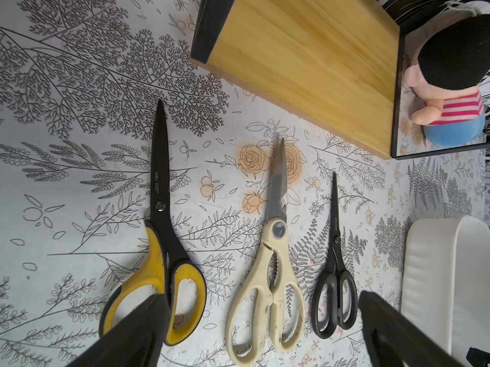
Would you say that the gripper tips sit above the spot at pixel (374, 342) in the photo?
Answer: Yes.
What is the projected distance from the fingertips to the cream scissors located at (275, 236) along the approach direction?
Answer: Around 9.1 cm forward.
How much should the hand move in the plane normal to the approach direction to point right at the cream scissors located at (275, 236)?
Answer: The gripper should go 1.5 cm right and 4.1 cm down.
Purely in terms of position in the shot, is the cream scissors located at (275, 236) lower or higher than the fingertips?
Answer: In the shot, the cream scissors located at (275, 236) appears higher than the fingertips.
